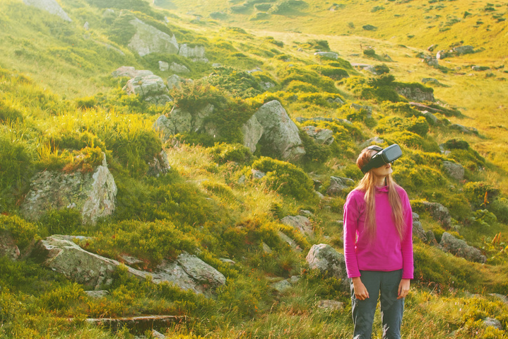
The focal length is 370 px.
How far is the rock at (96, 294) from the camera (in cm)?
587.5
